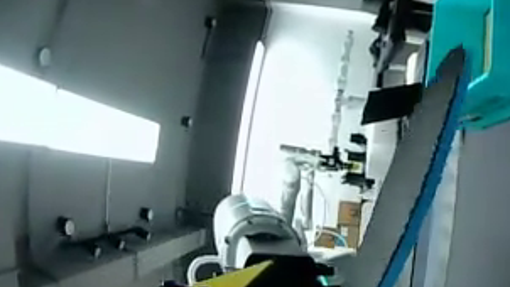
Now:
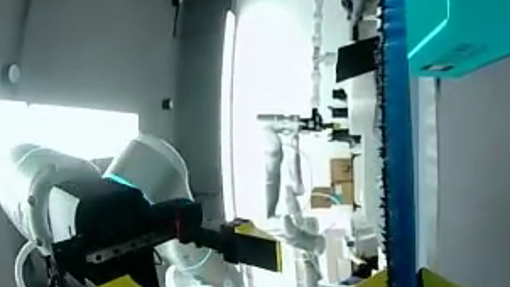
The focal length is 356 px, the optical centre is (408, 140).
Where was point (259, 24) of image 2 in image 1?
[287, 58]
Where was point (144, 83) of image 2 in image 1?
[169, 96]
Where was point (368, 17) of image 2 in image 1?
[395, 67]
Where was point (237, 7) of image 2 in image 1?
[267, 39]
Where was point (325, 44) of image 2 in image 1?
[349, 88]
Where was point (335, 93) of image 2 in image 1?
[353, 137]
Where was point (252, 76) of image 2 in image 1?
[274, 109]
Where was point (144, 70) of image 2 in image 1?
[169, 83]
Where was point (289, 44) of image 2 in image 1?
[314, 83]
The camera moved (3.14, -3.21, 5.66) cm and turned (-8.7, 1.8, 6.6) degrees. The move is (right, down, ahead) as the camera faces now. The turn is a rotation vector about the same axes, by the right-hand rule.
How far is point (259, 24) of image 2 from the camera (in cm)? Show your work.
Match in image 1: (287, 58)
Lens distortion: too large to triangulate
Depth ≈ 425.2 cm
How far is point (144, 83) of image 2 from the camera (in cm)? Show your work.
Match in image 1: (169, 96)
Lens distortion: too large to triangulate
Depth ≈ 333.6 cm
